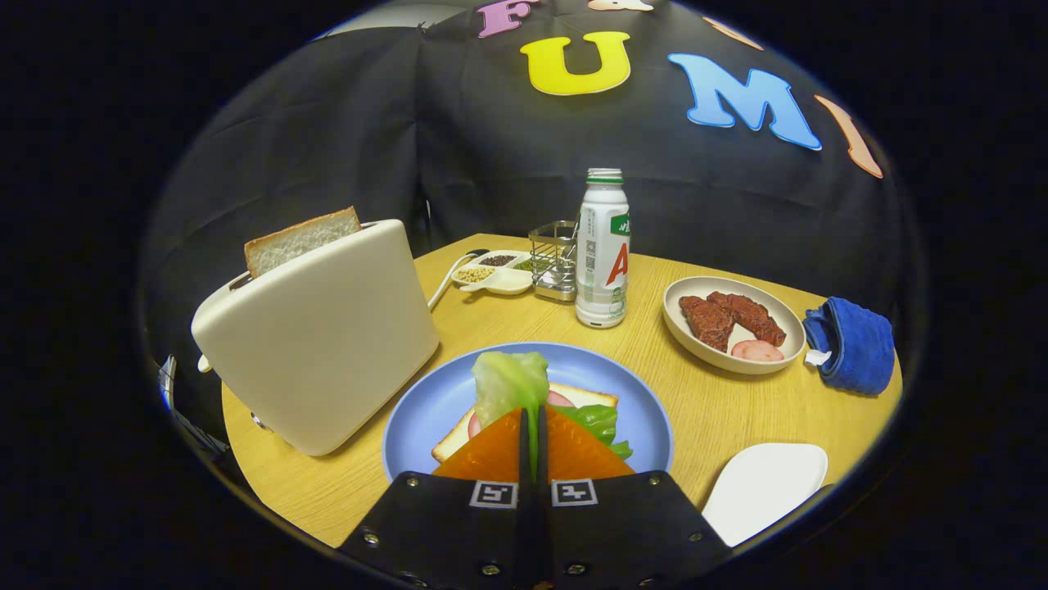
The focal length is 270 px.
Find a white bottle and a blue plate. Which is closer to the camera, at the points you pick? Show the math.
White bottle: pixel (603, 250), depth: about 26.7 cm
Blue plate: pixel (426, 401), depth: about 20.7 cm
Depths: 20.7 < 26.7
Closer: blue plate
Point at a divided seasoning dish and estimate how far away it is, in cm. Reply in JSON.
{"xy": [496, 273], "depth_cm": 44.7}
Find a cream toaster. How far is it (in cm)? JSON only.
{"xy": [327, 328], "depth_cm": 15.6}
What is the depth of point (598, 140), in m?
0.480
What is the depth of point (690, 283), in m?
0.352
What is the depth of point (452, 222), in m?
0.830
